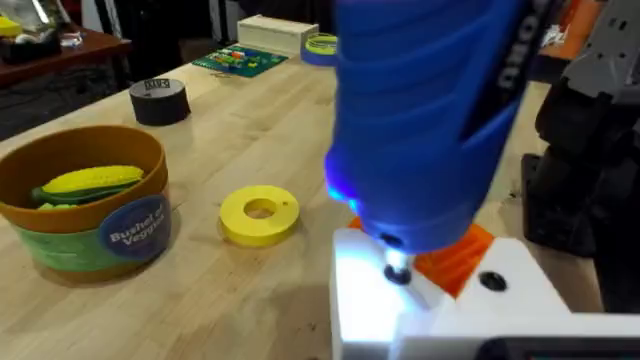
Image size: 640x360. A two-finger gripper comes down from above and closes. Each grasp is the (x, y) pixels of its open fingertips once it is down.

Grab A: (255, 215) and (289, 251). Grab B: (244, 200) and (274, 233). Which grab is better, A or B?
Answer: A

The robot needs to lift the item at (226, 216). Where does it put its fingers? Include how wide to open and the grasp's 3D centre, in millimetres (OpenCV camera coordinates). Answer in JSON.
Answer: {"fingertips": [[260, 217], [307, 214]], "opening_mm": 54, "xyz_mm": [-38, 38, 421]}

